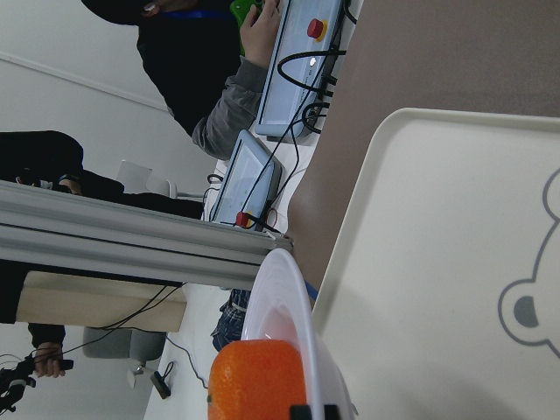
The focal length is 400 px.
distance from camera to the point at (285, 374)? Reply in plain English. 17.1 centimetres or so.
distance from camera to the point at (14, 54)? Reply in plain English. 185.4 centimetres or so.
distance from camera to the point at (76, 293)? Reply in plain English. 101.6 centimetres or so.
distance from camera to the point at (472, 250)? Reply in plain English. 26.2 centimetres or so.
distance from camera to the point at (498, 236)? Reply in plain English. 24.8 centimetres or so.
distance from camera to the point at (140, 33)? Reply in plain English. 97.4 centimetres or so.
